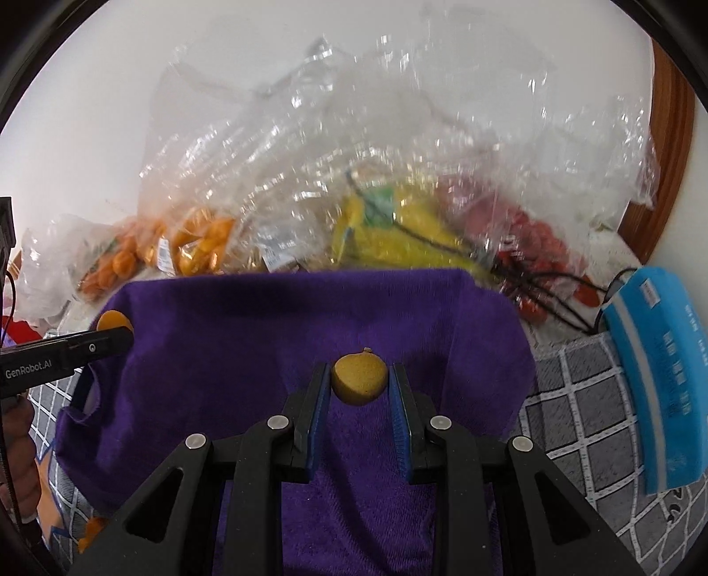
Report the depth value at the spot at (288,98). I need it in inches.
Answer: 7.4
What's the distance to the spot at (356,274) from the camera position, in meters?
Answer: 0.178
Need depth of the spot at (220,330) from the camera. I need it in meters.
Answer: 0.198
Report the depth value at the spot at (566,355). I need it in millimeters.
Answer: 145
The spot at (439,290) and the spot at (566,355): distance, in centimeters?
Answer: 10.4
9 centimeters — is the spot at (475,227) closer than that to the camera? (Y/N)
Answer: N
